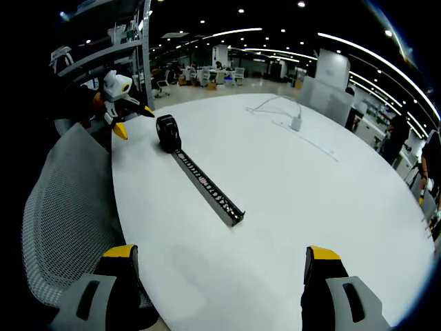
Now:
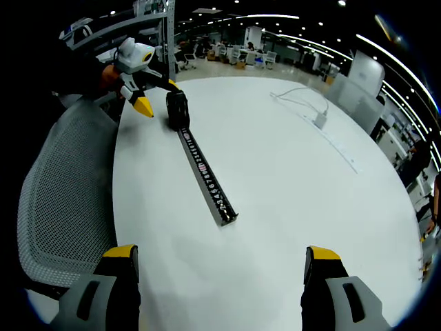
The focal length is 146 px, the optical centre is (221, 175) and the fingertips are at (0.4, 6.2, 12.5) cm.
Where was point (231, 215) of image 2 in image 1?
[238, 214]
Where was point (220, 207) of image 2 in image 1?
[227, 210]
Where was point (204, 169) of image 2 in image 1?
[204, 182]
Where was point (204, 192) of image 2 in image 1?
[209, 201]
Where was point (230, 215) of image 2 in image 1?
[238, 215]
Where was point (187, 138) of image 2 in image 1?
[182, 157]
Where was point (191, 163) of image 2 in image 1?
[191, 178]
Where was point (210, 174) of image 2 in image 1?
[211, 185]
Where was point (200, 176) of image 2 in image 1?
[203, 188]
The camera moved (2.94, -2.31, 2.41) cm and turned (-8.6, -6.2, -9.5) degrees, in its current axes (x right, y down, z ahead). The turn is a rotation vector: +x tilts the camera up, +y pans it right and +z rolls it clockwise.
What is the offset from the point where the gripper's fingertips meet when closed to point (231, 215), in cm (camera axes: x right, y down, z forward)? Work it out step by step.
Match in image 1: (238, 214)
Lens distortion: small
Corrected for the turn = (238, 214) rotated by (8.6, 6.2, 9.5) degrees = (249, 195)
Shift in y = 195 - 215 = -20 px
Pixels from centre = 195 - 175 = 20 px
Depth = (focal length · move down - pixels from centre · move ahead) / shift = (146 · (-2.31) - 20 · 2.41) / (-20) = (-337.26 - 48.2) / (-20) = -385.46 / (-20) = 19.3 cm
Right of the camera = (x - centre x) · depth / focal length = (231 - 221) · 19.3 / 146 = 1.3 cm
Down from the camera = (y - centre y) · depth / focal length = (215 - 175) · 19.3 / 146 = 5.3 cm
From the fingertips = (right, down, depth) - fingertips = (1.3, 5.3, 19.3) - (0.4, 6.2, 12.5) = (0.9, -0.9, 6.8) cm
Between the fingers? no
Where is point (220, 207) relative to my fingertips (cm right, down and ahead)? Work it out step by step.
Match in image 1: (227, 210)
Lens distortion: small
Corrected for the turn = (227, 210) rotated by (8.6, 6.2, 9.5) degrees = (239, 190)
Shift in x = 239 - 220 = 19 px
Pixels from centre = 239 - 221 = 18 px
Depth = (focal length · move right - pixels from centre · move ahead) / shift = (146 · 2.94 - 18 · 2.41) / 19 = (429.24 - 43.38) / 19 = 385.86 / 19 = 20.3 cm
Right of the camera = (x - centre x) · depth / focal length = (220 - 221) · 20.3 / 146 = -0.1 cm
Down from the camera = (y - centre y) · depth / focal length = (207 - 175) · 20.3 / 146 = 4.4 cm
From the fingertips = (right, down, depth) - fingertips = (-0.1, 4.4, 20.3) - (0.4, 6.2, 12.5) = (-0.5, -1.8, 7.8) cm
Between the fingers? no
